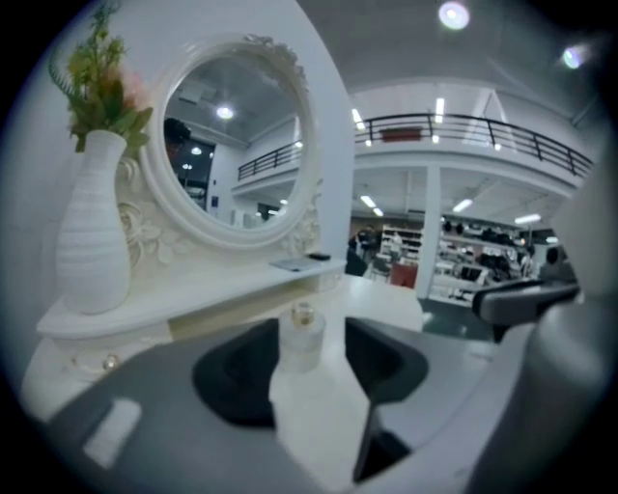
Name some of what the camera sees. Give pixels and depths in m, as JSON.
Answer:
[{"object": "bottle", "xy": [301, 336], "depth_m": 0.160}]

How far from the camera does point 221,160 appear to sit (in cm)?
426.4

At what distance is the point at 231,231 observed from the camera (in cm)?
29.5

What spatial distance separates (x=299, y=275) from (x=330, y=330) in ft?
0.472

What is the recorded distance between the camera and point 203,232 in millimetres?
247

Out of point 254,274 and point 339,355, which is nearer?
point 339,355

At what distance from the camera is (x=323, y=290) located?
1.514 ft

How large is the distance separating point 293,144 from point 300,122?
385.9 centimetres

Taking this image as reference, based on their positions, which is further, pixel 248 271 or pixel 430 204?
pixel 430 204

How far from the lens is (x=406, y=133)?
2.166 m

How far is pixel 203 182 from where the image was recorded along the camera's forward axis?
401.1 centimetres

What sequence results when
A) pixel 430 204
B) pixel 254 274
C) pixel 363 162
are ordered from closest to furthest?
pixel 254 274, pixel 430 204, pixel 363 162

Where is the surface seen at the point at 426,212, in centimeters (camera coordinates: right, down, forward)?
(195.9, -57.5, 203.6)

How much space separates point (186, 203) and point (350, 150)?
1.074 meters

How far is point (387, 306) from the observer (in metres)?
0.385

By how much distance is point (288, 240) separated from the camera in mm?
459

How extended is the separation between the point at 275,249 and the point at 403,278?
9.294 feet

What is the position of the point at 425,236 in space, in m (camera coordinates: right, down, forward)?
(1.939, -0.168, 2.069)
